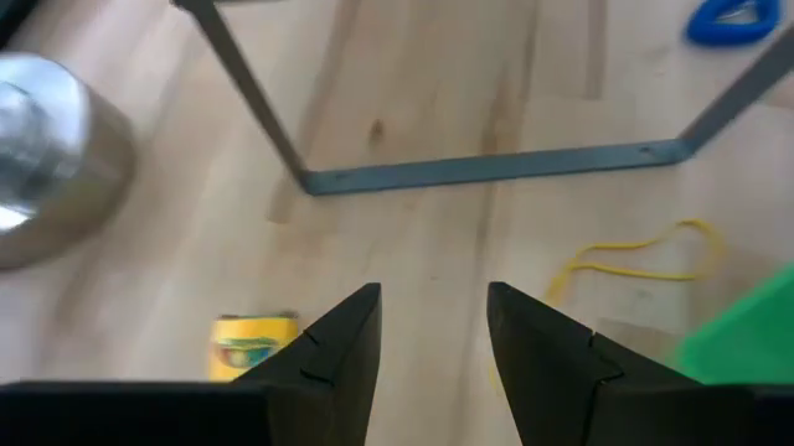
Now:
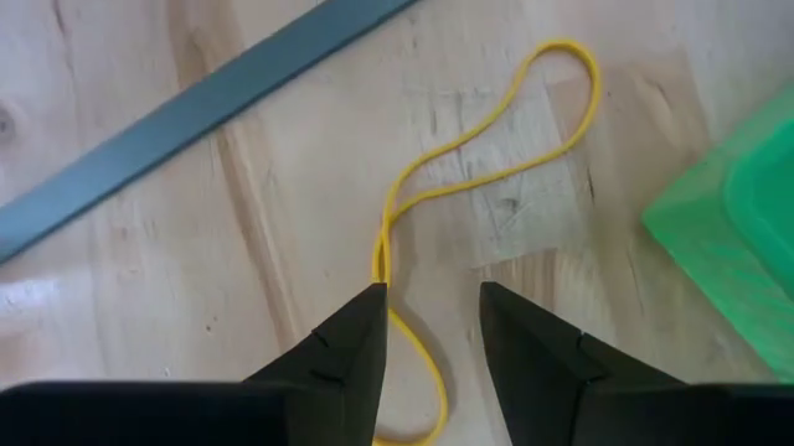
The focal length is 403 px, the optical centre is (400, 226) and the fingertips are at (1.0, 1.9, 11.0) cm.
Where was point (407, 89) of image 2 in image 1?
[601, 207]
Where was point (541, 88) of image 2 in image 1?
[680, 240]
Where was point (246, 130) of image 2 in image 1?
[504, 189]
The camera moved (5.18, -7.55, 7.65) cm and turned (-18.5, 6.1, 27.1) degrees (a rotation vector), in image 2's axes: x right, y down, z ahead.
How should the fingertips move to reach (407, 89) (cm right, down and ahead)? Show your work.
In image 1: (601, 207)
Lens distortion: small
With the camera's turn undone = (601, 207) rotated by (18.5, -6.1, -27.1) degrees = (506, -10)
Parallax in x = 506 − 407 = 99 px
Pixels from centre = 506 − 400 = 106 px
Depth = (focal length × move right − pixels from centre × move ahead) ÷ parallax = (403 × 5.18 − 106 × 7.65) ÷ 99 = (2087.54 − 810.9) ÷ 99 = 1276.64 ÷ 99 = 12.9 cm
Right of the camera = (x − centre x) × depth ÷ focal length = (407 − 400) × 12.9 ÷ 403 = 0.2 cm
Down from the camera = (y − centre y) × depth ÷ focal length = (89 − 226) × 12.9 ÷ 403 = -4.4 cm
From the fingertips = (right, down, depth) − fingertips = (0.2, -4.4, 12.9) − (1.0, 1.9, 11.0) = (-0.8, -6.3, 1.9) cm
Would the fingertips close on that exact spot? no
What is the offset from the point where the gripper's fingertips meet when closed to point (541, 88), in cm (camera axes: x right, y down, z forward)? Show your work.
In image 1: (680, 240)
Lens distortion: small
With the camera's turn undone = (680, 240) rotated by (18.5, -6.1, -27.1) degrees = (589, -11)
Parallax in y = -11 − 88 = -99 px
Pixels from centre = -11 − 226 = -237 px
Depth = (focal length × move down − pixels from centre × move ahead) ÷ parallax = (403 × (-7.55) − (-237) × 7.65) ÷ (-99) = (-3042.65 − (-1813.05)) ÷ (-99) = -1229.6 ÷ (-99) = 12.4 cm
Right of the camera = (x − centre x) × depth ÷ focal length = (541 − 400) × 12.4 ÷ 403 = 4.3 cm
Down from the camera = (y − centre y) × depth ÷ focal length = (88 − 226) × 12.4 ÷ 403 = -4.2 cm
From the fingertips = (right, down, depth) − fingertips = (4.3, -4.2, 12.4) − (1.0, 1.9, 11.0) = (3.3, -6.1, 1.4) cm
Would the fingertips close on that exact spot? no
